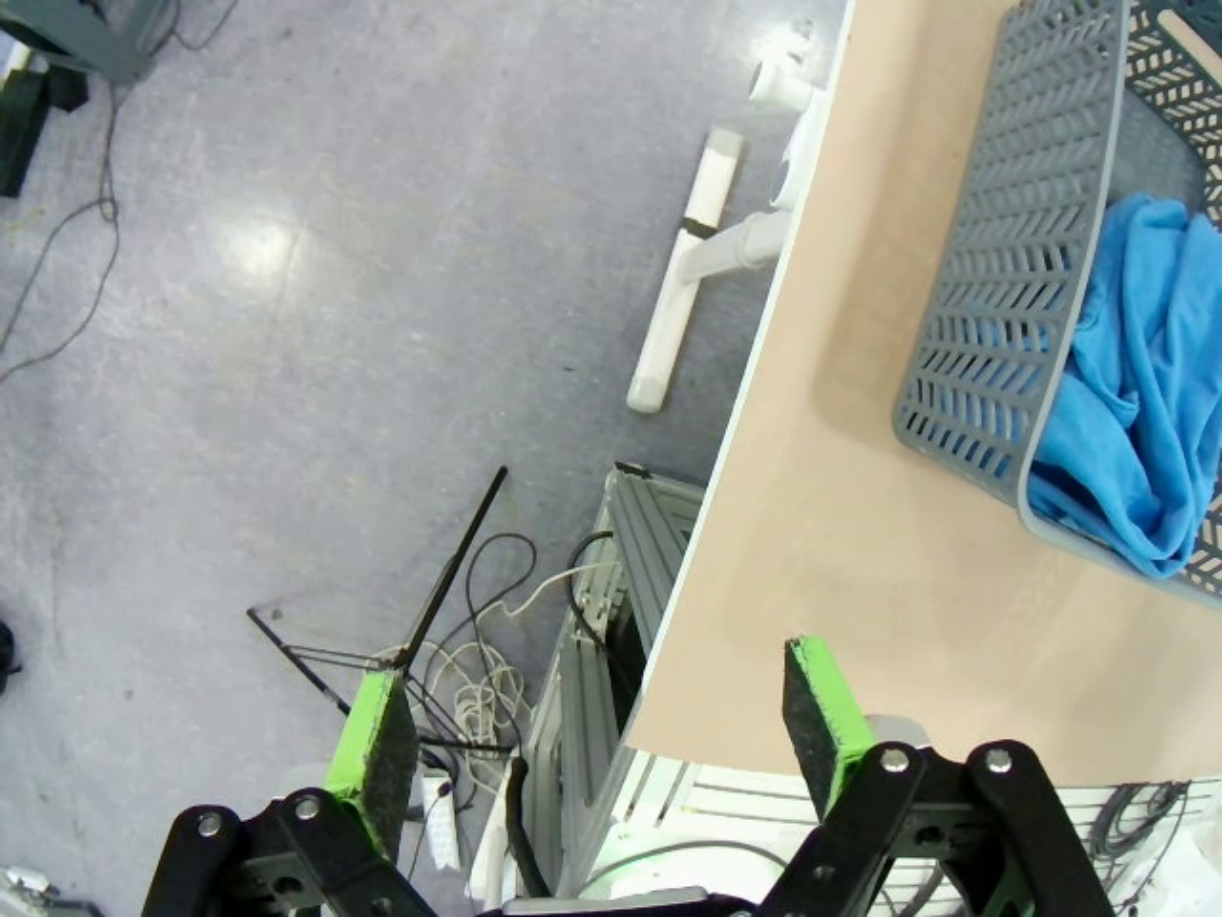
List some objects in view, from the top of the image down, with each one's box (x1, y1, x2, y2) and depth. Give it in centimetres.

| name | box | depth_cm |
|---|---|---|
| gray plastic basket | [894, 0, 1222, 602] | 21.1 |
| black cable | [0, 0, 241, 386] | 103.9 |
| blue cloth | [1029, 195, 1222, 579] | 23.5 |
| white power strip | [420, 770, 460, 869] | 127.7 |
| black cable | [1086, 783, 1190, 886] | 65.4 |

